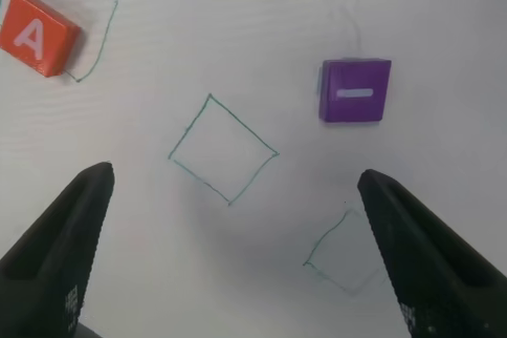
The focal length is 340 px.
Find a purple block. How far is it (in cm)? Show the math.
Location: (354, 78)
Edge pixels: (322, 90), (386, 90)
Size in pixels = 386 - 322 = 64 px
Actual size ≈ 3.0 cm
Depth = focal length · actual size / size in pixels = 340 · 3.0 / 64 = 15.9 cm
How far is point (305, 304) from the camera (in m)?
0.246
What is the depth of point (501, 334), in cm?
6.5
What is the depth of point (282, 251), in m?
0.228
